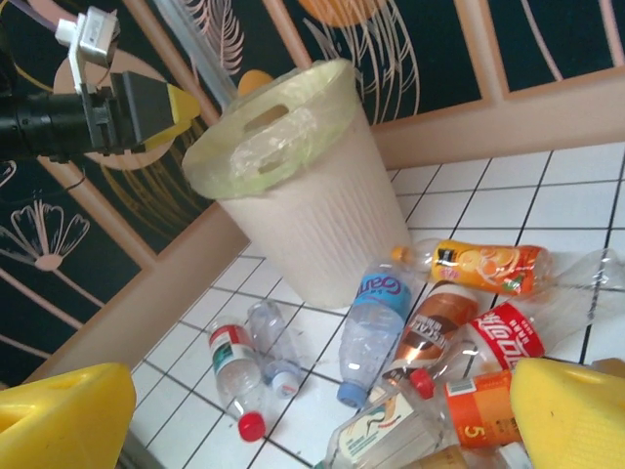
When listing objects in order starting from the image's right edge, does the orange juice bottle at <498, 269> come before or after the gripper?
(A) after
(B) before
Answer: (B) before
In the camera's view, would moving the gripper a little to the left bring it sideways nearer to the orange juice bottle at <498, 269>?
(A) yes
(B) no
Answer: (B) no
